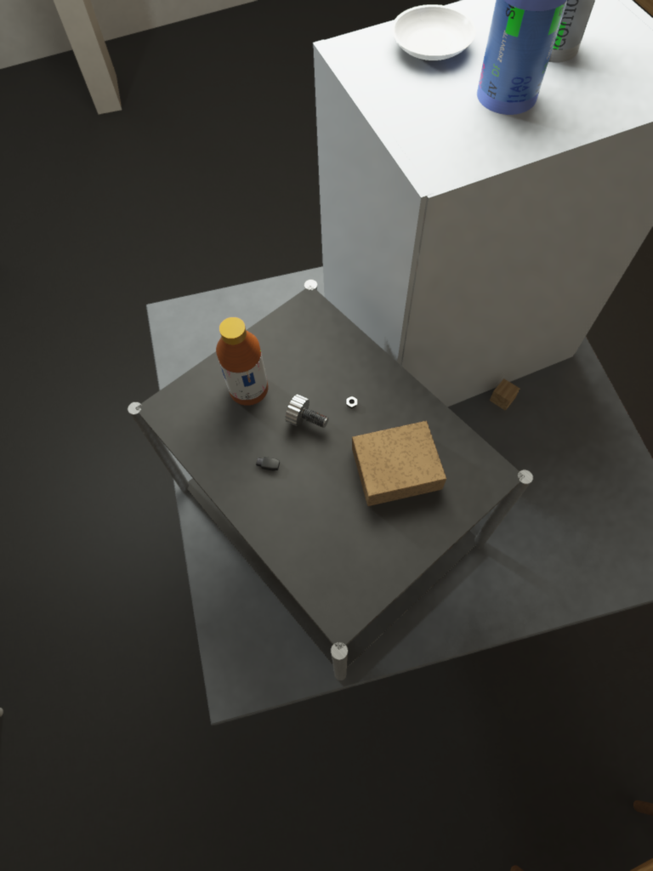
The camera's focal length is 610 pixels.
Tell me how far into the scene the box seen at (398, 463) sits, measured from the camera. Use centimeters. Roughly 73.3 centimetres.
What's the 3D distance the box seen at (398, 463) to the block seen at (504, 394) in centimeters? Roughly 46.0 centimetres.
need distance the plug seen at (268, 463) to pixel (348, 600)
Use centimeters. Roughly 19.5 centimetres.
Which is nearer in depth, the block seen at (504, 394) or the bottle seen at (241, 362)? The bottle.
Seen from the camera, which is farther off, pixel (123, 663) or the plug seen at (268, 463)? Pixel (123, 663).
